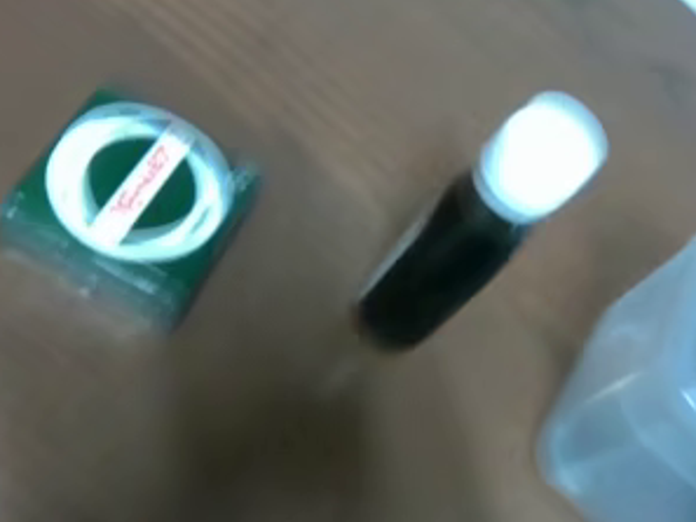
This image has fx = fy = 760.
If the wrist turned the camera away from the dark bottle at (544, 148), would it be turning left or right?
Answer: left
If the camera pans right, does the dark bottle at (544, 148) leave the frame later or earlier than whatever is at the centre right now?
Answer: later
